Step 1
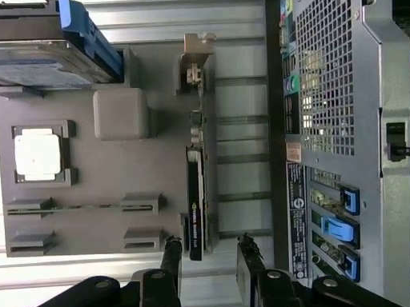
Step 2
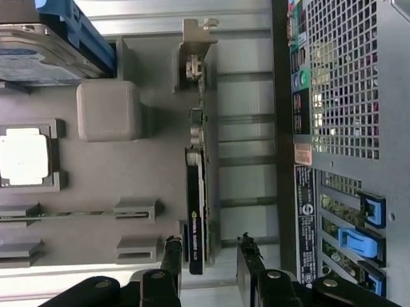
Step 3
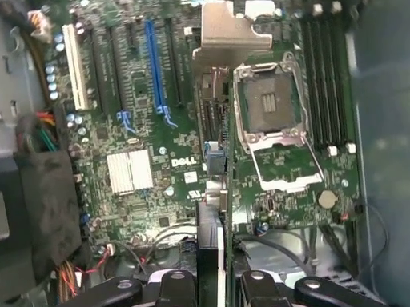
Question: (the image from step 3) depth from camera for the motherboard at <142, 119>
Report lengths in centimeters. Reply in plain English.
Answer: That's 33.6 cm.

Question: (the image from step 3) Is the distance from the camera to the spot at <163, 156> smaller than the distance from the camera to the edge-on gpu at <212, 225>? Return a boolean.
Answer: false

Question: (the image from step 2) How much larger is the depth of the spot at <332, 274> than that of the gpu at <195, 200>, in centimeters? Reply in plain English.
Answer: The spot at <332, 274> is 4.5 cm farther back.

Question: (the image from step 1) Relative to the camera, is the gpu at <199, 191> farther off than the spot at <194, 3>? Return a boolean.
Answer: false

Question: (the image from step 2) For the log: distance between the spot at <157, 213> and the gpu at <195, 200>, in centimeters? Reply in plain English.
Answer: About 8.8 cm, straight-line.

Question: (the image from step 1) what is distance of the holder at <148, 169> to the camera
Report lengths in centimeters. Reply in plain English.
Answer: About 31.8 cm.

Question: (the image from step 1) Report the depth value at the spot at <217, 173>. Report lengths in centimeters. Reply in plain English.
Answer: 32.8 cm.

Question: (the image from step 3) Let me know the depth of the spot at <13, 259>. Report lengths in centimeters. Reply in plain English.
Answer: Close to 21.3 cm.

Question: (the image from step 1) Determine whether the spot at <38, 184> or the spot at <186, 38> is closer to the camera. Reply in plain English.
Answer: The spot at <186, 38> sits closer.

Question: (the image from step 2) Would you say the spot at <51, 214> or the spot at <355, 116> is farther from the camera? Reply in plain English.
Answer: The spot at <51, 214> sits farther back.

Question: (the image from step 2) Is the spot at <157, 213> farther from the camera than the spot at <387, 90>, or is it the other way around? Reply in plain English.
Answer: The spot at <157, 213> is more distant.

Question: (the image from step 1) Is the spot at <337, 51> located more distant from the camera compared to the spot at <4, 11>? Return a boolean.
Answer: true

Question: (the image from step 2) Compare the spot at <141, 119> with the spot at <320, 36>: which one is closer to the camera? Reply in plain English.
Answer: Going with the spot at <141, 119>.

